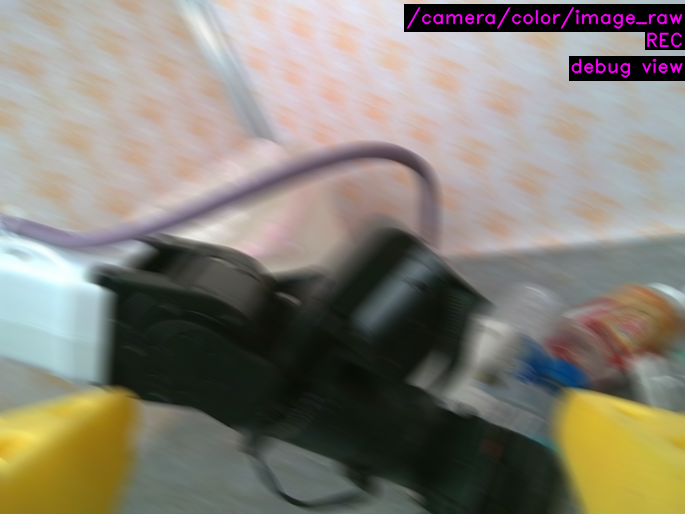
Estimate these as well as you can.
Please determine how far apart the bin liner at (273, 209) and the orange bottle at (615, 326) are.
354mm
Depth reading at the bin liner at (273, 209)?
485mm
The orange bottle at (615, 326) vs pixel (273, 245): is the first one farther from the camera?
No
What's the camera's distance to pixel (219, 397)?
179mm
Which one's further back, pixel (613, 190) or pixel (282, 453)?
Pixel (613, 190)
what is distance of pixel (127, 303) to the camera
170mm
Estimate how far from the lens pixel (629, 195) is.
547mm
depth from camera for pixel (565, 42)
506mm
